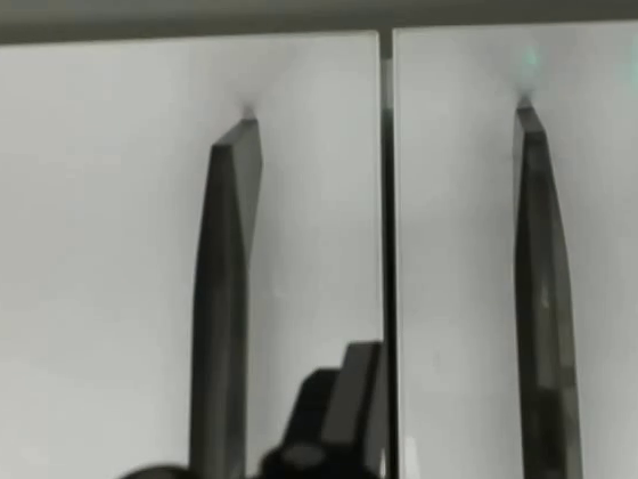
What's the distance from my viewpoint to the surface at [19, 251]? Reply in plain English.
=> In this image, the depth of the surface at [19, 251] is roughly 261 mm.
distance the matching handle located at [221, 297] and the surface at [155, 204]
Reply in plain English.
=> The distance separating the matching handle located at [221, 297] and the surface at [155, 204] is roughly 44 mm.
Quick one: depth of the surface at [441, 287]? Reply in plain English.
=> Measured from the camera, the surface at [441, 287] is 240 mm away.
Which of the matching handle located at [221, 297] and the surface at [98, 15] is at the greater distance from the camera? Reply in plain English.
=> Comparing how far the matching handle located at [221, 297] and the surface at [98, 15] are from the camera, the farther is the surface at [98, 15].
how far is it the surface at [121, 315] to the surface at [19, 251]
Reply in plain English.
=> A straight line from the surface at [121, 315] to the surface at [19, 251] would be 36 mm long.
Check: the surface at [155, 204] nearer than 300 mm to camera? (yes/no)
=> yes
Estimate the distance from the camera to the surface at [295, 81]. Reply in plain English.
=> The depth of the surface at [295, 81] is 258 mm.
